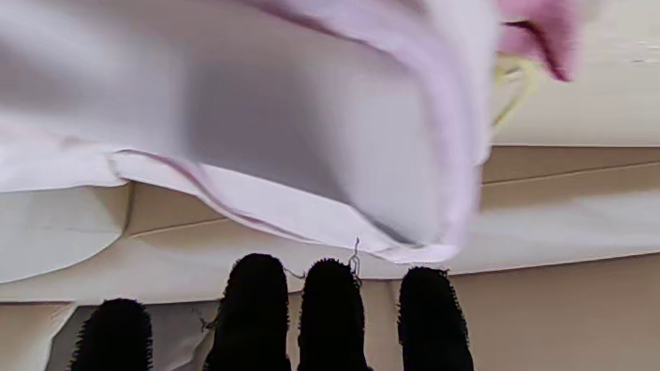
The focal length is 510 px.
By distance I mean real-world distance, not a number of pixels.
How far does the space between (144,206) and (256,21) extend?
0.420 m

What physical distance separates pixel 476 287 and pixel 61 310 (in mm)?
383

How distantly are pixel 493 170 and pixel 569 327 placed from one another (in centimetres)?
15.2

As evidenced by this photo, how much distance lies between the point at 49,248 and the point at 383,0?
465mm

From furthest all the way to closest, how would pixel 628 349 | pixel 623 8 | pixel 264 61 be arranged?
pixel 628 349, pixel 623 8, pixel 264 61

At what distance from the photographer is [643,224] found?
1.472 ft

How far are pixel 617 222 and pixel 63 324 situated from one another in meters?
0.516

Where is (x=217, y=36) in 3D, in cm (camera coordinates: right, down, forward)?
(-2.6, -3.5, 12.2)

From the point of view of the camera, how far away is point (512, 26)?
0.173 metres

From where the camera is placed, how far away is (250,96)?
0.435 ft

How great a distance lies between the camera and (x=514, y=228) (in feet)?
1.471

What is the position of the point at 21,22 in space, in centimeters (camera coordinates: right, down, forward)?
(-7.0, -3.7, 11.8)

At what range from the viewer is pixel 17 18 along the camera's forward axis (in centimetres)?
11.7

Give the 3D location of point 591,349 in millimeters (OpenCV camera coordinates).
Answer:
(228, 143, 438)

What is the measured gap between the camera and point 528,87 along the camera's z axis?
0.269 m

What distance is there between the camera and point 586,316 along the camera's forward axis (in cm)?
44.4

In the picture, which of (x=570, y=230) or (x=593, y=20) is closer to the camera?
(x=593, y=20)

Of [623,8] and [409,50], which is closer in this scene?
[409,50]

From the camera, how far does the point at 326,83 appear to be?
131 millimetres

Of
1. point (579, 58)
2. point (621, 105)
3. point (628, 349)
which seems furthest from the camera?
point (628, 349)

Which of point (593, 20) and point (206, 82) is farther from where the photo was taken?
point (593, 20)

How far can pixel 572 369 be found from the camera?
1.428 ft
